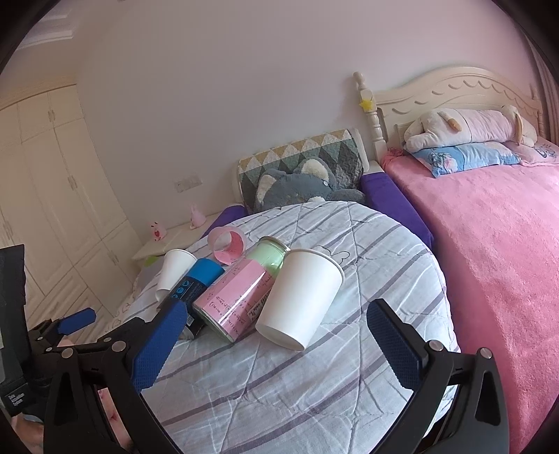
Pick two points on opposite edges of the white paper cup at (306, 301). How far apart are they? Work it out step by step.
Real size ≈ 5.9 cm
Endpoints: (273, 284), (326, 312)
Size in pixels = √((326 - 273)² + (312 - 284)²) = 60 px
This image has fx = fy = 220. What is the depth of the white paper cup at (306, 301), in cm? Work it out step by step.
Depth = focal length · real size / size in pixels = 220 · 5.9 / 60 = 21.6 cm
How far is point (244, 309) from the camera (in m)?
0.23
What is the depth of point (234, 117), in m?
1.16
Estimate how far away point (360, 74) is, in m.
0.82
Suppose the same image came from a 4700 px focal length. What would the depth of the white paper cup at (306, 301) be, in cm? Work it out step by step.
Depth = focal length · real size / size in pixels = 4700 · 5.9 / 60 = 462.2 cm
